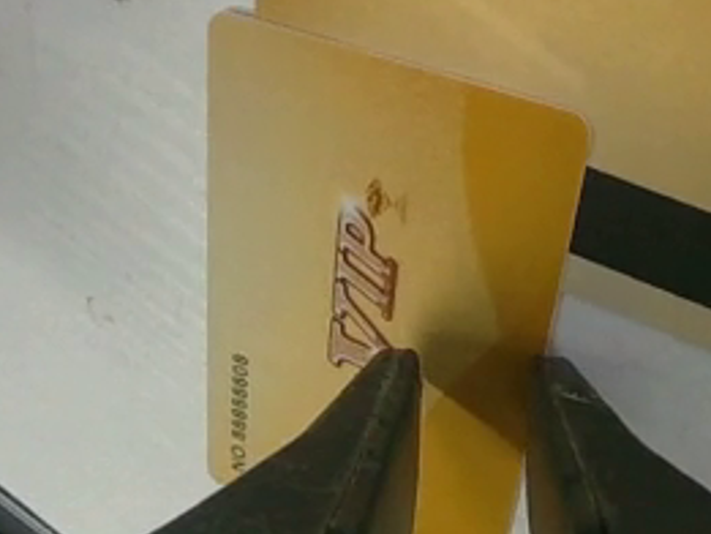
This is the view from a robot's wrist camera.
Please report the distance between the lens and point (589, 12). 0.121 metres.
please estimate depth for point (429, 396) 0.160 metres.
I need to know: is point (581, 145) over 0.09 metres from the camera? Yes.
Okay, point (619, 69) versus point (459, 524): which one's closer to the camera? Point (619, 69).
Quick one: depth of point (597, 480)? 0.095 metres.
Between point (459, 524) and point (619, 69), what's the distance? 0.080 metres.
Find the depth of point (85, 331). 0.189 metres.
